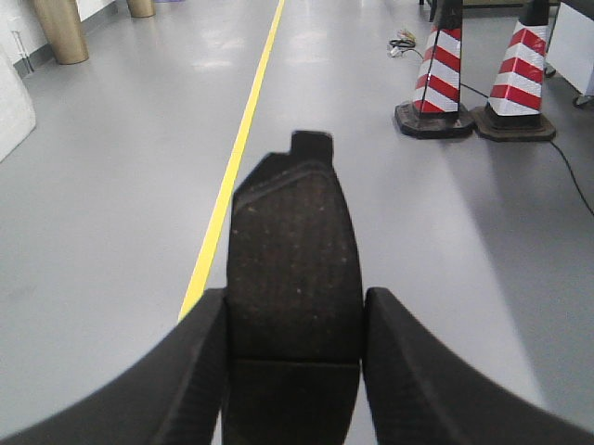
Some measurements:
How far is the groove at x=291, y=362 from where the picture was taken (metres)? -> 0.12 metres.
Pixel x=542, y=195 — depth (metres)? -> 1.88 metres.
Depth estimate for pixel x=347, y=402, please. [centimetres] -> 13 centimetres.
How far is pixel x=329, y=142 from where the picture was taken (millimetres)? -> 151 millimetres.
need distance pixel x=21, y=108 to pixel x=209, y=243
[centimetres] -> 152 centimetres.
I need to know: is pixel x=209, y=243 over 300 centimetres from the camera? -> No.
